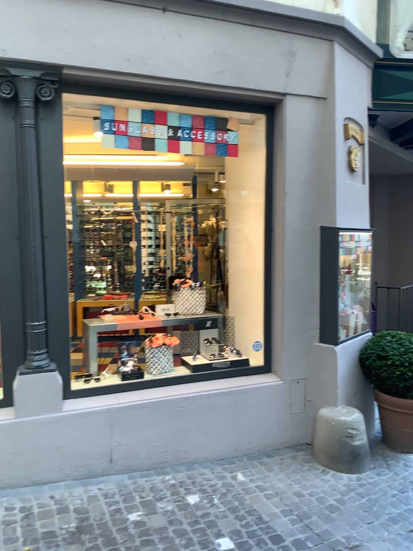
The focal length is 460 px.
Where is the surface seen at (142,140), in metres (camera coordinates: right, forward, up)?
(-0.48, 3.38, 0.99)

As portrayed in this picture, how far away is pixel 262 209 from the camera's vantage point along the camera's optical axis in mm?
3832

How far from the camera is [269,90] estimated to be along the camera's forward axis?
3.54 meters

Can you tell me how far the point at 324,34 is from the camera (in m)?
3.67

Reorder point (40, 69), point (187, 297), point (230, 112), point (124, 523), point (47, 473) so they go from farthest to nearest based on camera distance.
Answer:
point (187, 297), point (230, 112), point (47, 473), point (40, 69), point (124, 523)

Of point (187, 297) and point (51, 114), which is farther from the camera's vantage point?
point (187, 297)

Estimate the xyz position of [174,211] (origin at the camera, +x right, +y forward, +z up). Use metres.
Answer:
(-0.30, 4.09, 0.56)

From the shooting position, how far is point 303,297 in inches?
151

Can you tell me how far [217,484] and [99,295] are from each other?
1774 mm

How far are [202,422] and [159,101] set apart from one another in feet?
8.07

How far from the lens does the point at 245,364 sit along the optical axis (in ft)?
13.0

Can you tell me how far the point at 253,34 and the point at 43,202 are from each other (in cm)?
199

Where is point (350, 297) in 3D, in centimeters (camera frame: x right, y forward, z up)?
(131, 421, -21)

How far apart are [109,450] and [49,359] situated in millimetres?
794

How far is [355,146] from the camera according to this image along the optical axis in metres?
4.05

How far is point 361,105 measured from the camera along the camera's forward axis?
4184 millimetres

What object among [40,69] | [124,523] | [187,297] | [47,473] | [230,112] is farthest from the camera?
[187,297]

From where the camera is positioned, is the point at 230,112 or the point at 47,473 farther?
the point at 230,112

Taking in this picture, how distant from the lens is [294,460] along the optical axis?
3641 mm

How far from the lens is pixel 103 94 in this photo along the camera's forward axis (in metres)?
3.22

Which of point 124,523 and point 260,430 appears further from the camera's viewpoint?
point 260,430

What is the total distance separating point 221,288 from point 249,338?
0.59 metres

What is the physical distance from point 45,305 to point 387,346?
9.24 ft
